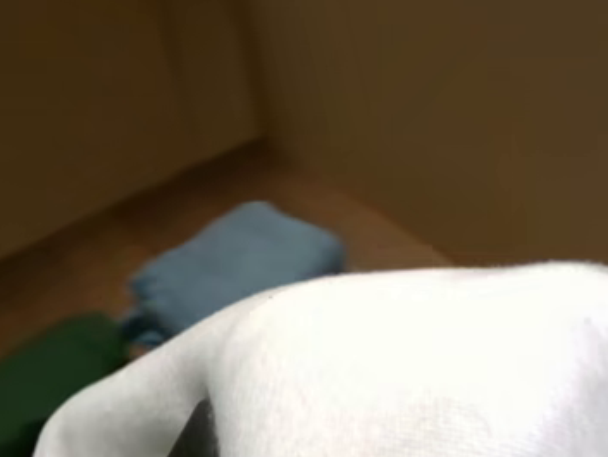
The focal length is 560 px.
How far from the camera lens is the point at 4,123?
695mm

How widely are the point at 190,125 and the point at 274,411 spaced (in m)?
0.817

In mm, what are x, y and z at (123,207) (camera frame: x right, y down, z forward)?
(-276, -31, 832)

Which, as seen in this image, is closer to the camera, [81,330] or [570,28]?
[570,28]

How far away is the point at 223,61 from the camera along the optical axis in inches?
32.74

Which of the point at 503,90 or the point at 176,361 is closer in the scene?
the point at 176,361

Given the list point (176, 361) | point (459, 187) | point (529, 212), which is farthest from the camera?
point (459, 187)

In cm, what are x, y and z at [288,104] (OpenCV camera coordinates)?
(-2.4, -17.7, 79.9)

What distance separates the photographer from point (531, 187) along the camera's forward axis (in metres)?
0.506

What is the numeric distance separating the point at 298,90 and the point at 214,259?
26.7 cm

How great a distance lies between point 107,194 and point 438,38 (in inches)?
21.21

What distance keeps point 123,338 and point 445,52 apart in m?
0.441

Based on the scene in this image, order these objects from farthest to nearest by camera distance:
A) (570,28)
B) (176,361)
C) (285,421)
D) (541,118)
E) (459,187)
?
(459,187) → (541,118) → (570,28) → (176,361) → (285,421)

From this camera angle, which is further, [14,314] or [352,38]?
[14,314]

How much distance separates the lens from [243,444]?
0.242 ft

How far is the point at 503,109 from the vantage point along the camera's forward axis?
1.603ft

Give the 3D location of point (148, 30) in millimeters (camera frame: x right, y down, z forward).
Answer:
(-213, -271, 746)

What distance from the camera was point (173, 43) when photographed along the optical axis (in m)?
0.775

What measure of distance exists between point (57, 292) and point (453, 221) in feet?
1.636

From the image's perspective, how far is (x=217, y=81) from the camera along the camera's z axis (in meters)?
0.844

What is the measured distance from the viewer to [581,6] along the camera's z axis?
390 mm

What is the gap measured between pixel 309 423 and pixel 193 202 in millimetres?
764

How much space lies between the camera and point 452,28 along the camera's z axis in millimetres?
491
